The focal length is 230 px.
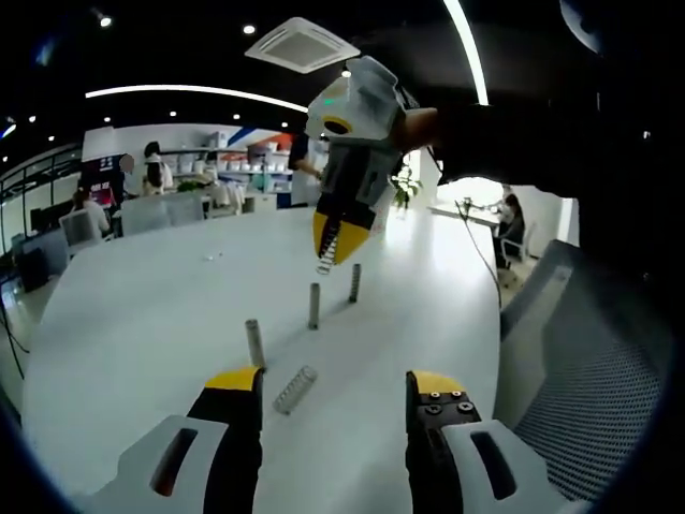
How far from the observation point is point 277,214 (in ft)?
3.967

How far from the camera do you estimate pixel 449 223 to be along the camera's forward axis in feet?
4.711

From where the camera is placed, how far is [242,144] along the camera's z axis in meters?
4.090

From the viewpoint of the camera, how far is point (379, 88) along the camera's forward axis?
148 millimetres

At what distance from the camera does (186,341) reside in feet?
0.683

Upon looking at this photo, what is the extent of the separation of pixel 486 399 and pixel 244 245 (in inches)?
25.06

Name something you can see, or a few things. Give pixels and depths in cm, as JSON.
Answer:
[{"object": "loose spring", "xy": [296, 390], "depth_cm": 17.6}]

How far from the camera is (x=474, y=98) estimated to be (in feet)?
8.634

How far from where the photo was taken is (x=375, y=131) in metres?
0.171

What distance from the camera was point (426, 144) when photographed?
226 millimetres

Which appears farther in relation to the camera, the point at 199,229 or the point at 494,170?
the point at 199,229

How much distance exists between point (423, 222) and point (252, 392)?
1390 mm

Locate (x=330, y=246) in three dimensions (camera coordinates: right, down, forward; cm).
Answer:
(-1.3, -1.2, 24.4)

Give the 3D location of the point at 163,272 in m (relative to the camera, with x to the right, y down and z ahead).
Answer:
(-0.384, 0.028, 0.378)

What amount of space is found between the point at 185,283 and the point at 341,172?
34.0 centimetres

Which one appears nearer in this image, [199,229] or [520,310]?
[520,310]

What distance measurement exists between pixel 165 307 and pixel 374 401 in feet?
1.040

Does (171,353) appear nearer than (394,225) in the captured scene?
Yes
